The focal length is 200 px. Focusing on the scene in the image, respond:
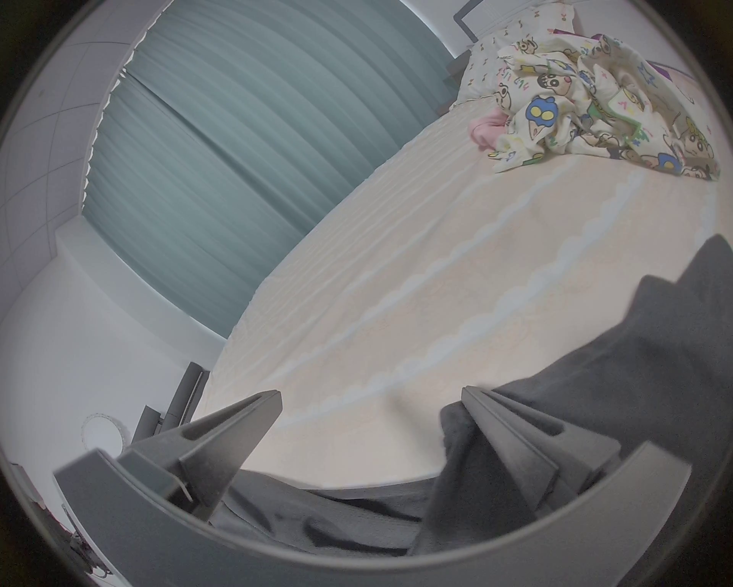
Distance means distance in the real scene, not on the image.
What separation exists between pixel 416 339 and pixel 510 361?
7.0 centimetres

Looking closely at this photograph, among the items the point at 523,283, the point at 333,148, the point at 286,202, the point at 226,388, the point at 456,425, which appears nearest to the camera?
the point at 456,425

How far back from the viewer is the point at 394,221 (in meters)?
0.32

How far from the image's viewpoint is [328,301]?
1.005ft

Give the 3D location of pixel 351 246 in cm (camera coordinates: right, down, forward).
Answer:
(-3.0, -9.6, 39.4)

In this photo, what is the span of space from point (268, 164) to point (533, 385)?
1565 mm

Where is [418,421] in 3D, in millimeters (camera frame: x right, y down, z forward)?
(33, 78, 107)

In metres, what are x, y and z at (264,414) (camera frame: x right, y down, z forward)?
(-0.045, 0.053, 0.074)

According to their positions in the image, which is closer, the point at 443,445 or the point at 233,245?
the point at 443,445

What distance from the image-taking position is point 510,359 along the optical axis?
0.09m

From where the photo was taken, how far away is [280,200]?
1.26m

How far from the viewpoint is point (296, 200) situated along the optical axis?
128.3 cm

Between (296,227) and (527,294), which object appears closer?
(527,294)

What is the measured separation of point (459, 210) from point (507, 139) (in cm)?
11.9

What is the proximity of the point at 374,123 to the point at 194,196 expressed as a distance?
1.43 m

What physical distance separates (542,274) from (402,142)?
1.41 metres

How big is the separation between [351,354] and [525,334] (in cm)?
14.9

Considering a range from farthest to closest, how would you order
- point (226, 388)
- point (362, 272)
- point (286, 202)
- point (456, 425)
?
1. point (286, 202)
2. point (226, 388)
3. point (362, 272)
4. point (456, 425)

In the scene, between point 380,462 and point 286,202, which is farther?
point 286,202

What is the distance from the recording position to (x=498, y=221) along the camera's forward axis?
0.15 meters

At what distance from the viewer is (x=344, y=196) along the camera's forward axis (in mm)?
1295

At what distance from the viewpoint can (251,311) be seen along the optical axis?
892mm

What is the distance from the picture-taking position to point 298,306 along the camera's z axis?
1.310 feet
